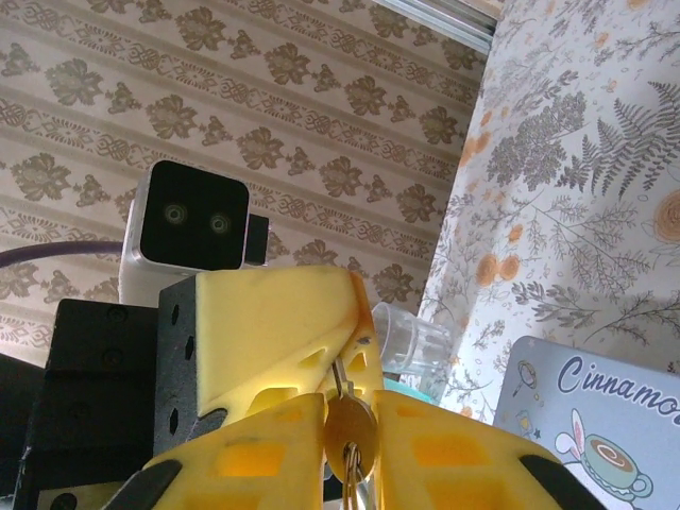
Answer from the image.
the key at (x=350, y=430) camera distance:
8.5 centimeters.
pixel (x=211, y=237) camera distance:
16.8 centimeters.
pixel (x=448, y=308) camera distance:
53.7 centimeters.
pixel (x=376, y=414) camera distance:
8.0 centimeters.
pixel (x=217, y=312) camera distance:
9.3 centimeters.
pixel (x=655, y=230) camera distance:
29.7 centimeters.
